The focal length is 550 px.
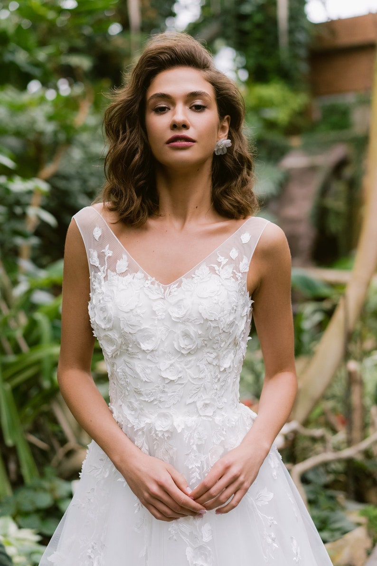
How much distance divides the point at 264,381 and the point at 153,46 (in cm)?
107

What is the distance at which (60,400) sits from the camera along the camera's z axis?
11.2 feet

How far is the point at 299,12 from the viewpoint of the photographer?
1112 cm

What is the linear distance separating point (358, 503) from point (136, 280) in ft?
8.90

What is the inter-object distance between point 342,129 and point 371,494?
1070 centimetres

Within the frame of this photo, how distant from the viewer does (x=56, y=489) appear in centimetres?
291

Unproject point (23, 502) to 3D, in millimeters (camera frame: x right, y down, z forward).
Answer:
(-831, 1105, 2799)

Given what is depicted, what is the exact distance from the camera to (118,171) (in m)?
1.75

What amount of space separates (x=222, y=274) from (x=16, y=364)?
1.92 m

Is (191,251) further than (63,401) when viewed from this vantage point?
No

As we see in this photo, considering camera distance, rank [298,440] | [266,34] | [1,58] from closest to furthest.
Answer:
1. [1,58]
2. [298,440]
3. [266,34]

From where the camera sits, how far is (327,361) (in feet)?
11.1

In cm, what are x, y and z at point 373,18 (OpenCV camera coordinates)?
(129, -183, 385)

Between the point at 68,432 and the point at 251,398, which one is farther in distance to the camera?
the point at 251,398

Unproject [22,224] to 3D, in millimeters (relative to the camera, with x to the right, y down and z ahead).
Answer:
(-1413, -496, 4707)

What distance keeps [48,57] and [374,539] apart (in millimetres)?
4368

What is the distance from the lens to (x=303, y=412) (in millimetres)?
3453

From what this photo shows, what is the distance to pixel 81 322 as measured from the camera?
1.63 metres

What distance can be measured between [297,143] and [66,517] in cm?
1085

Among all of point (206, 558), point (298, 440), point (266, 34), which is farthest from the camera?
point (266, 34)

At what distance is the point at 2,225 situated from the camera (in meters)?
4.31

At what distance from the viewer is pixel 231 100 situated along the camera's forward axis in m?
1.73
